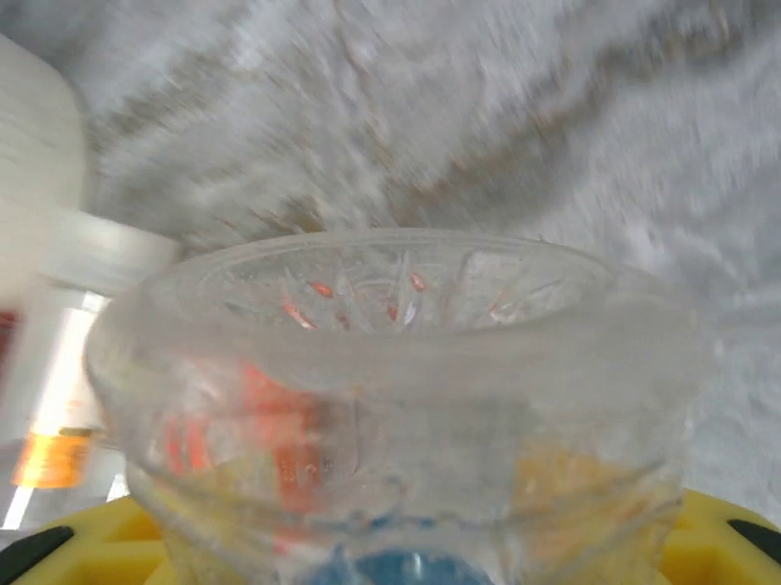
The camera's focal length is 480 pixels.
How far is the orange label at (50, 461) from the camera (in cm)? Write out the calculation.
Actual size ~ 2.5 cm
Endpoints: (50, 488), (52, 435)
Size in the image = sqrt((52 - 50)**2 + (488 - 435)**2) = 53 px
Depth = focal length * actual size / size in the image = 480 * 2.5 / 53 = 22.6 cm
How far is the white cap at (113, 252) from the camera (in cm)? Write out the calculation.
Actual size ~ 3.4 cm
Endpoints: (101, 292), (122, 225)
Size in the image = sqrt((122 - 101)**2 + (292 - 225)**2) = 70 px
Depth = focal length * actual size / size in the image = 480 * 3.4 / 70 = 23.3 cm
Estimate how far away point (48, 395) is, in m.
0.22
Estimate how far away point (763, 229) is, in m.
0.17
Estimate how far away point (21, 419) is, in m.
0.22
